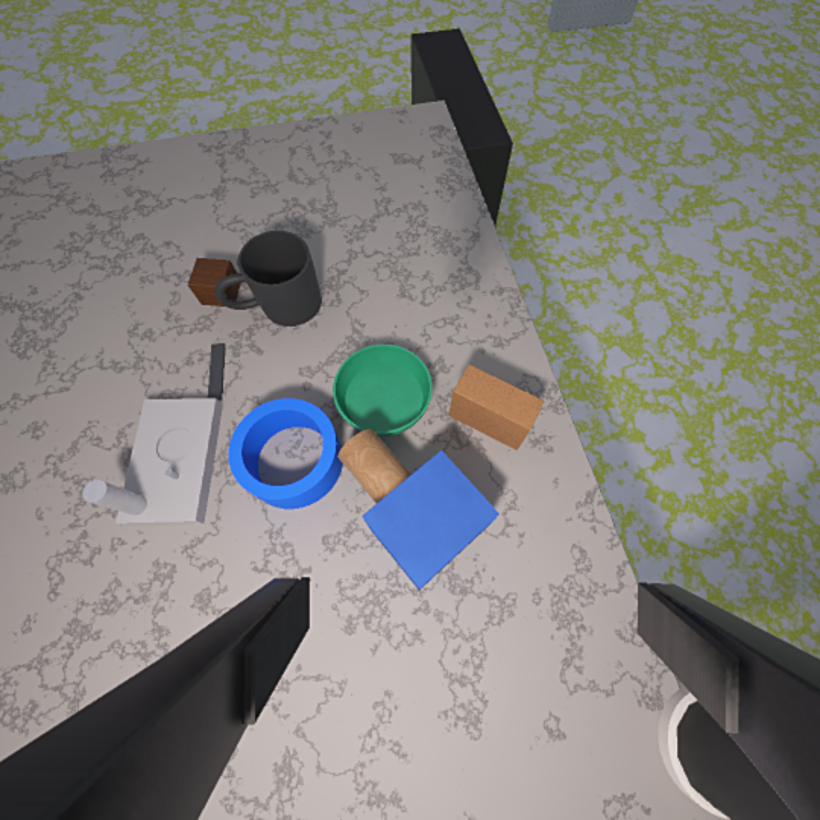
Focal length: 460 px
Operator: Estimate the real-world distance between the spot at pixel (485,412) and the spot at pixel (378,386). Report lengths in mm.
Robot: 130
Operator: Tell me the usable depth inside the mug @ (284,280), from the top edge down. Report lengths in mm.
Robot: 75
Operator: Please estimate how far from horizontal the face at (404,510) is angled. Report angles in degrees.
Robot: 0
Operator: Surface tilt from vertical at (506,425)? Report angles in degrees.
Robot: 1
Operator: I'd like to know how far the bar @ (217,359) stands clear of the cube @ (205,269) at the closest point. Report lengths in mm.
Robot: 51
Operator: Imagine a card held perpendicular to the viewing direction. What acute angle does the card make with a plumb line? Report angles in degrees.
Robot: 67
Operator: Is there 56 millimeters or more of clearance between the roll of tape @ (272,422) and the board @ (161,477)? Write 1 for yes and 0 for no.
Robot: 0
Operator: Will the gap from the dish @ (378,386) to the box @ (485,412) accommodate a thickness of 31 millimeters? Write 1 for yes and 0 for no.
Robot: 0
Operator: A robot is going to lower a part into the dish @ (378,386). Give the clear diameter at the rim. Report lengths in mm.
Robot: 99
